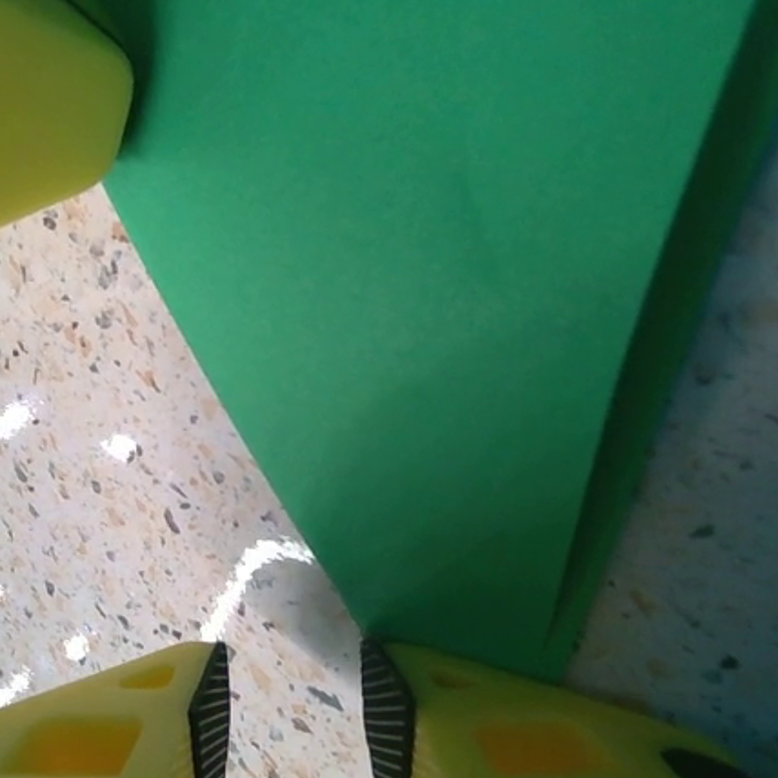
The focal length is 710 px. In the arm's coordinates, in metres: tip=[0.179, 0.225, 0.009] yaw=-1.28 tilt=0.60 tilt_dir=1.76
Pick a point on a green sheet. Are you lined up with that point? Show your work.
Green sheet: pixel (400, 191)
Where the gripper would land, going straight down: (326, 650)
Gap right in the picture ≈ 0.009 m
Gap up in the picture ≈ 0.061 m
Picture right, in the arm's axes = (cos(yaw), sin(yaw)) = (cos(-1.28), sin(-1.28)) = (0.287, -0.958)
Picture up, in the arm's axes = (-sin(yaw), cos(yaw)) = (0.958, 0.287)
Move = gap right · picture right + gap up · picture up = 0.009 · (0.287, -0.958) + 0.061 · (0.958, 0.287) = (0.061, 0.009) m
Target = tip + move = (0.179, 0.225) + (0.061, 0.009) = (0.240, 0.234) m
Length of the move = √(0.061² + 0.009²) = 0.062 m
Lined up (within 0.02 m)? 0.062 ≥ 0.02, so no
